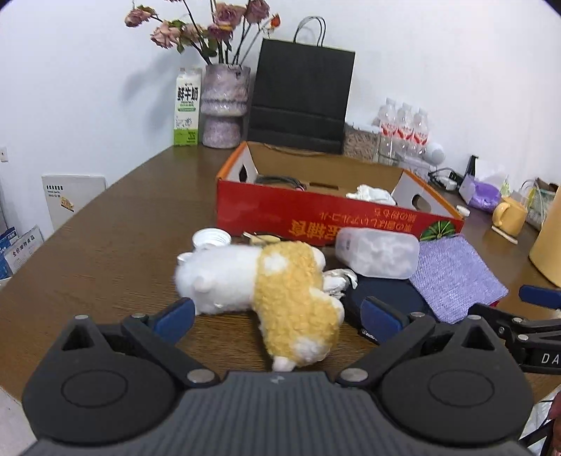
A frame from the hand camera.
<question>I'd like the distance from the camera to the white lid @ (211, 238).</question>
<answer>0.277m.</answer>
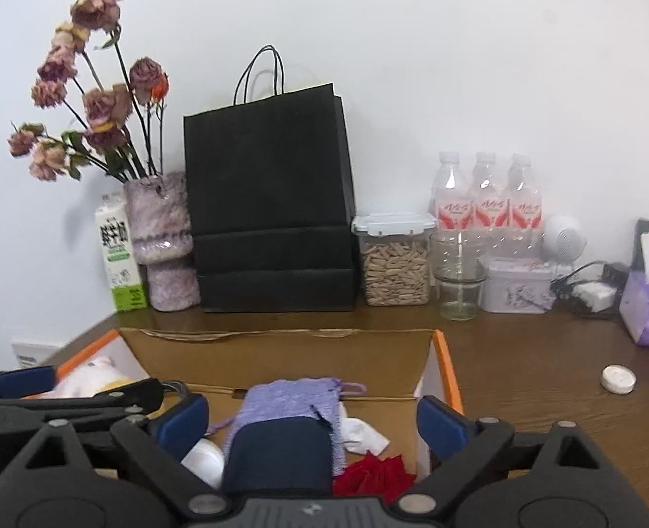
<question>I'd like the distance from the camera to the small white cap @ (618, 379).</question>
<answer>0.258m.</answer>
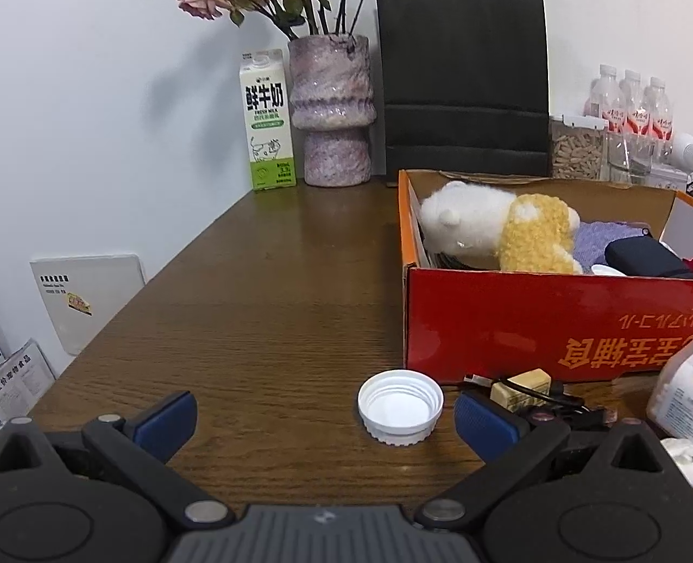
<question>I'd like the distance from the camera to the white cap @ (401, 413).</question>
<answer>0.181m.</answer>
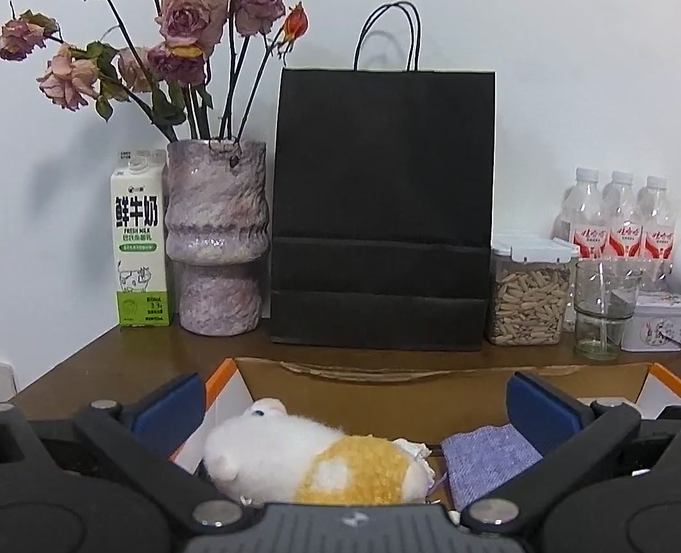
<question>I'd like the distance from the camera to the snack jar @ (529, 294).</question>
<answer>0.534m.</answer>
